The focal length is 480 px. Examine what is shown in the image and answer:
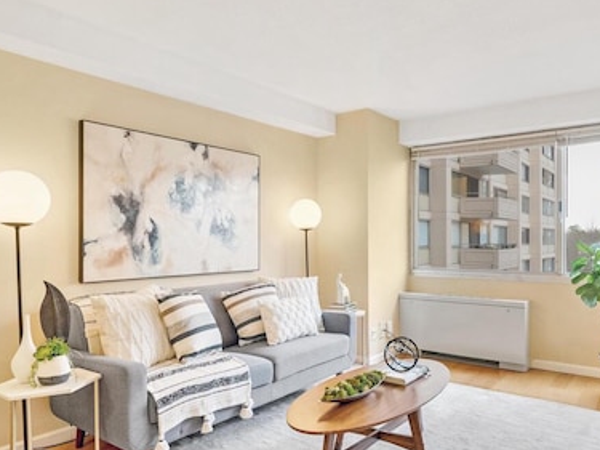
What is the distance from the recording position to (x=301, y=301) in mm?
3748

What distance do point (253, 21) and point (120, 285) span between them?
6.32 ft

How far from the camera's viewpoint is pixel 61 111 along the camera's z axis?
3.12 metres

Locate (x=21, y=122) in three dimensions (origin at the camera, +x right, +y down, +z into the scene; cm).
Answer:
(-160, -59, 294)

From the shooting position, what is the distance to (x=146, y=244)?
137 inches

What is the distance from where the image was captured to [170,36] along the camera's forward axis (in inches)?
123

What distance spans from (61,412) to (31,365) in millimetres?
611

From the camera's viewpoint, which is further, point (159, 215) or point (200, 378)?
point (159, 215)

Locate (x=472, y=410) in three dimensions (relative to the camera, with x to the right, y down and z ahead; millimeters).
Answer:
(1235, 1323, 3262)

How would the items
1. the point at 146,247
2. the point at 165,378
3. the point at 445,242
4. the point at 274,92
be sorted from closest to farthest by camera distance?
the point at 165,378, the point at 146,247, the point at 274,92, the point at 445,242

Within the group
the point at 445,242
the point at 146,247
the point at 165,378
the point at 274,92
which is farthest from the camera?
the point at 445,242

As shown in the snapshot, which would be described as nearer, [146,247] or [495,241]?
[146,247]

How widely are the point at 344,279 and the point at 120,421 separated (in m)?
2.72

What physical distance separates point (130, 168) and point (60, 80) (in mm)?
660

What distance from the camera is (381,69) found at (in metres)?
3.56

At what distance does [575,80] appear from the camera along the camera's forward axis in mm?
3671

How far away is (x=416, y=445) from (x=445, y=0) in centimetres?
232

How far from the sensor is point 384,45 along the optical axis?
3.14m

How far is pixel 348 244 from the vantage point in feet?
15.5

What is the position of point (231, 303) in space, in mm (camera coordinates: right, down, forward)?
(-499, 589, 3586)

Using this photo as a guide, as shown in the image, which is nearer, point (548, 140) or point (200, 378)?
point (200, 378)

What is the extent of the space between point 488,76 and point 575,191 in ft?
4.86

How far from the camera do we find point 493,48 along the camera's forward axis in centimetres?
313
